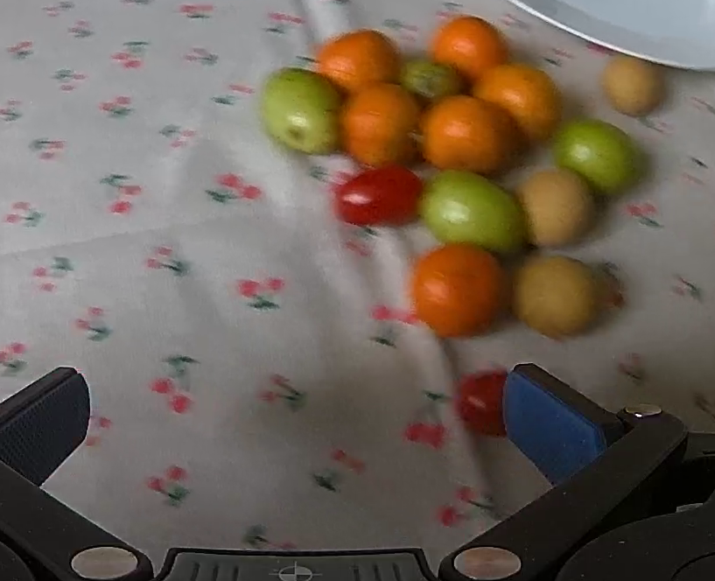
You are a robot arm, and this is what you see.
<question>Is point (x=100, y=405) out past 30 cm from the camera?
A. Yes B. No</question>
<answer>B</answer>
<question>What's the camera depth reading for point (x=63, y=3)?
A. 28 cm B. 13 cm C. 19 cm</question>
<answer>A</answer>
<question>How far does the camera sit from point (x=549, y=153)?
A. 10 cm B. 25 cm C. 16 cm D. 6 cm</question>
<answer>B</answer>
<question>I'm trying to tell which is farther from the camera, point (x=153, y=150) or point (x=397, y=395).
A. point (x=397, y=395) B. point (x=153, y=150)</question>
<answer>B</answer>
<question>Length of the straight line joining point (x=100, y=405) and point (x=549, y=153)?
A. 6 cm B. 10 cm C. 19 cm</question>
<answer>C</answer>
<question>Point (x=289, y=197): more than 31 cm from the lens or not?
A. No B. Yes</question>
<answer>A</answer>
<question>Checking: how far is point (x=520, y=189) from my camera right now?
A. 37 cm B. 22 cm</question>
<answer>B</answer>
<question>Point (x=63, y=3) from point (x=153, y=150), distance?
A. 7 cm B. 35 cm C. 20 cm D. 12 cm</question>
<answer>D</answer>
